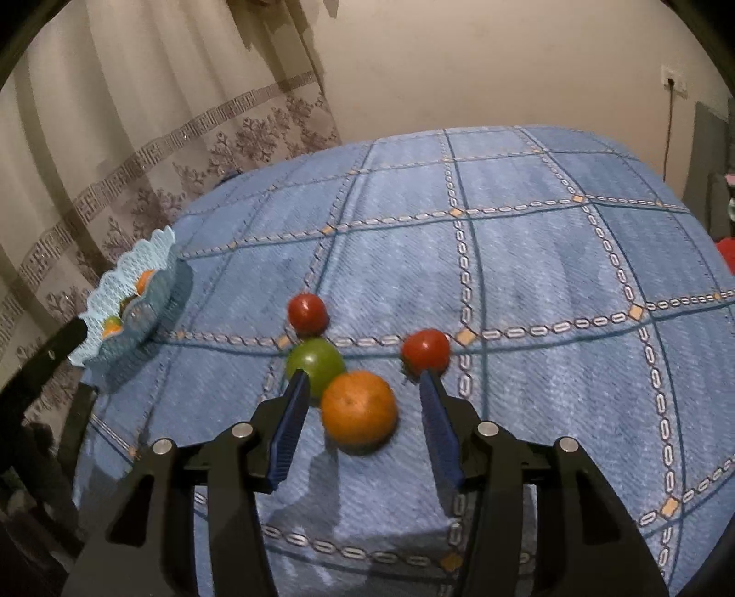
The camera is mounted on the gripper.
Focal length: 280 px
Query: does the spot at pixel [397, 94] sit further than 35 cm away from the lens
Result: Yes
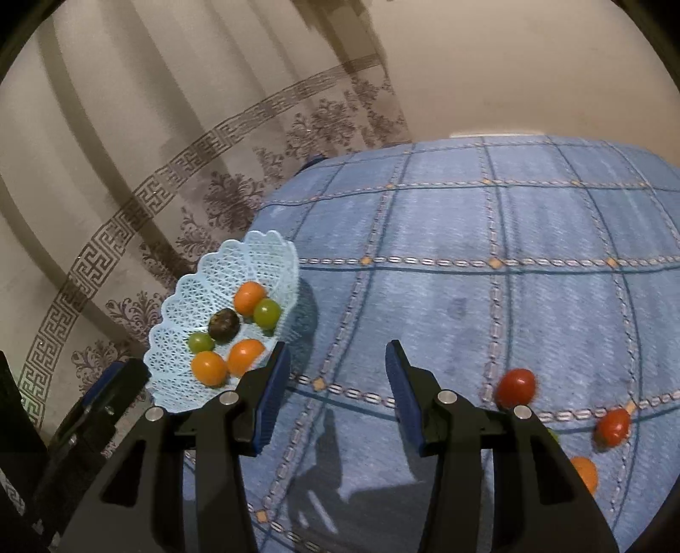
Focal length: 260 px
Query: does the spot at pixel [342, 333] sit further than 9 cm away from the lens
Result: Yes
